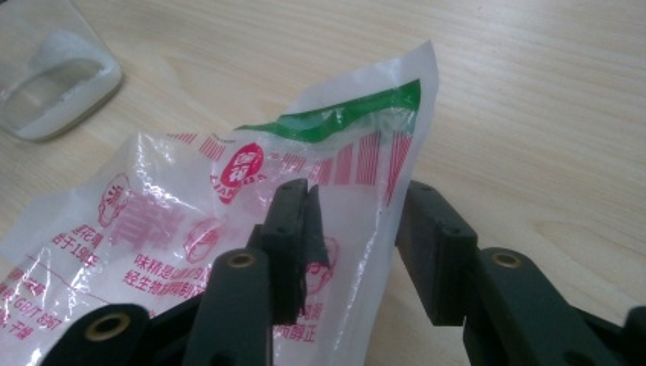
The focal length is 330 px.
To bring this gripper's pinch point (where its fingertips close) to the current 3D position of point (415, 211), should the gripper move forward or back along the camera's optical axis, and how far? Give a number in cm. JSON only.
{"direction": "back", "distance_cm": 2.8}

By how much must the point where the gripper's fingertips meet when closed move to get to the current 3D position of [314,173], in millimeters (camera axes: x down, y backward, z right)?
(-10, -5, -12)

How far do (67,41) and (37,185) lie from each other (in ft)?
0.256

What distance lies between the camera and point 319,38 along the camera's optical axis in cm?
21.6

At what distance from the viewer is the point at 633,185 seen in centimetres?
14.1

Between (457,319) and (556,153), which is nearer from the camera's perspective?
(457,319)

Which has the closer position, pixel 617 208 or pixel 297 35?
pixel 617 208

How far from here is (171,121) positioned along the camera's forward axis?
18.9 cm

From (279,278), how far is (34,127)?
0.635ft

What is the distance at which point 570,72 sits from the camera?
179 millimetres

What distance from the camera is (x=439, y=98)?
17.8cm

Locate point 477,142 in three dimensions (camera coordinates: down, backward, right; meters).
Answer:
(-0.020, -0.160, 0.075)

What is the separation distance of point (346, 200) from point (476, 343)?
0.157ft

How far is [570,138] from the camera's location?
157 millimetres

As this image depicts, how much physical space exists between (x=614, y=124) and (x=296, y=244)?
0.574 feet

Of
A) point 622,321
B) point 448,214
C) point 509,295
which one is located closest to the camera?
point 509,295

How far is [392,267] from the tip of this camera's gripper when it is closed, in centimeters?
3.9

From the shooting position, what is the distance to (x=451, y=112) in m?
0.172

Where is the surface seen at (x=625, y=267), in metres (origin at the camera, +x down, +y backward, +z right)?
(0.032, -0.124, 0.114)

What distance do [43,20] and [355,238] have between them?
18.9cm

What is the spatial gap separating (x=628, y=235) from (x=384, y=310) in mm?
101

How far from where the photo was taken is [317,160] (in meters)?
0.119

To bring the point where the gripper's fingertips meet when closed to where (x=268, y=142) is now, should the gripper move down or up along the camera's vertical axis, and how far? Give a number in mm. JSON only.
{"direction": "up", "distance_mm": 23}

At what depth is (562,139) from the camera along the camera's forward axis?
157 millimetres

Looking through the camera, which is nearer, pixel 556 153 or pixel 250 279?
pixel 250 279

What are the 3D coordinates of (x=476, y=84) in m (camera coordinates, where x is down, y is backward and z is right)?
(-0.054, -0.181, 0.084)

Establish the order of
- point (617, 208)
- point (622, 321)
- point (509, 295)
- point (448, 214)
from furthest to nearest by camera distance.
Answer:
point (617, 208) → point (622, 321) → point (448, 214) → point (509, 295)
